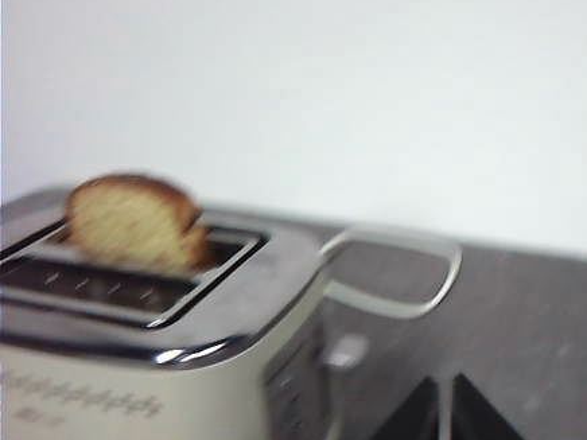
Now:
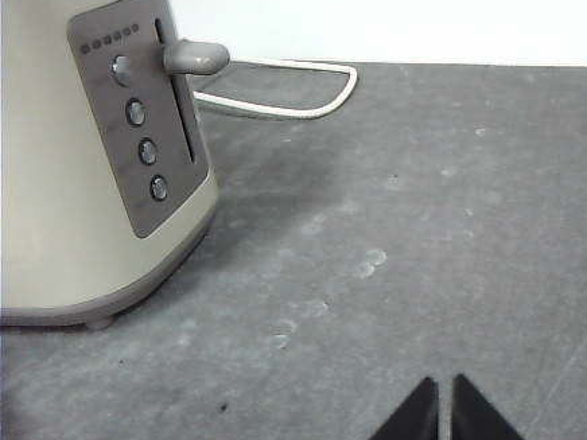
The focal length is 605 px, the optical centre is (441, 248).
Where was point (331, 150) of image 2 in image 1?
[432, 361]
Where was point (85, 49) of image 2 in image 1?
[267, 383]
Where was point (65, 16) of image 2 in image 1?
[259, 368]
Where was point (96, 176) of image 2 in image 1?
out of view
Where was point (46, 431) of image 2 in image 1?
out of view
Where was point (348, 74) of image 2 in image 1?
[449, 262]
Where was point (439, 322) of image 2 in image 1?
out of view
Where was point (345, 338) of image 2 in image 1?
out of view
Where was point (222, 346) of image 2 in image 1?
out of view
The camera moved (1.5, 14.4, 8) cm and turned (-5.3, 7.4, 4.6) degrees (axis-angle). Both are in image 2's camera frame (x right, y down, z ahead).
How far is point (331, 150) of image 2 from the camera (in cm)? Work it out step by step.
In image 1: (432, 361)
Lens distortion: small
With the camera's turn undone = (432, 361) rotated by (5.3, -7.4, -4.6) degrees = (361, 308)
Parallax in y = 308 - 150 = 158 px
Pixels from centre = 308 - 248 = 60 px
Depth = (focal length * move down - pixels from centre * move ahead) / parallax = (605 * 14.4 - 60 * 8) / 158 = (8712 - 480) / 158 = 8232 / 158 = 52.1 cm
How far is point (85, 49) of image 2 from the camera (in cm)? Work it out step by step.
In image 1: (267, 383)
Lens distortion: small
With the camera's turn undone = (267, 383) rotated by (5.3, -7.4, -4.6) degrees = (192, 347)
Parallax in y = 347 - 49 = 298 px
Pixels from centre = 347 - 248 = 99 px
Depth = (focal length * move down - pixels from centre * move ahead) / parallax = (605 * 14.4 - 99 * 8) / 298 = (8712 - 792) / 298 = 7920 / 298 = 26.6 cm
